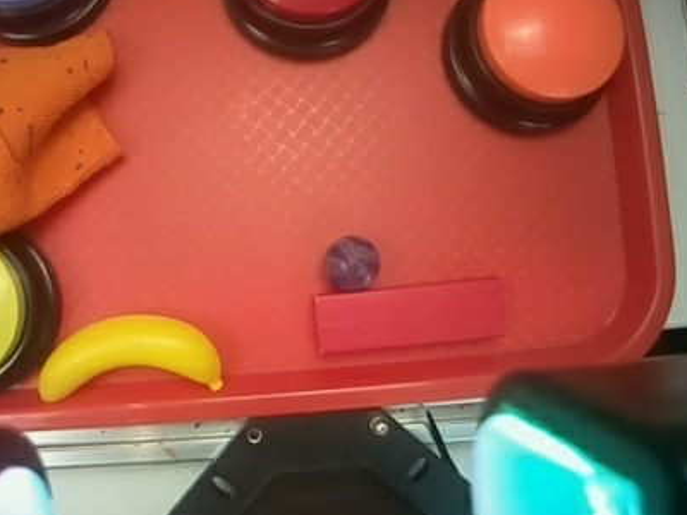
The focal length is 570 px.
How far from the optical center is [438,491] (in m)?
0.281

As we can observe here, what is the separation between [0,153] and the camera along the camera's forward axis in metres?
0.234

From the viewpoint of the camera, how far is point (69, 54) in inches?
10.07

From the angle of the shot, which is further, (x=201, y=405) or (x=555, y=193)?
(x=555, y=193)

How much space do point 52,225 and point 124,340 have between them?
7.2 cm

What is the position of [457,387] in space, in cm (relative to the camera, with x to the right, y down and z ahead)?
(5.7, 6.4, 28.8)

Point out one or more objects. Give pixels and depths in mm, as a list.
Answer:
- ball (354, 261): 270 mm
- block (409, 316): 284 mm

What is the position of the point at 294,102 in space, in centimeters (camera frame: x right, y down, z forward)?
(-2.5, -8.0, 29.2)

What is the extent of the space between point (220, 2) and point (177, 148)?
0.081 m

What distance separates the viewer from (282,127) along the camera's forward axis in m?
0.290

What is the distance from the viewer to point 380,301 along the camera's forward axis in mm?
281

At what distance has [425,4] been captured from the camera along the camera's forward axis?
305 mm

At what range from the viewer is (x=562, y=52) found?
0.273 meters

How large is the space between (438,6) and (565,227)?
135mm

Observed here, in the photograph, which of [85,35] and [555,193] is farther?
[555,193]

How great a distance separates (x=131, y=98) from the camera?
0.279 metres

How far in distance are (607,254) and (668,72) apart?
0.373ft

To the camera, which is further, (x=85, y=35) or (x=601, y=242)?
(x=601, y=242)
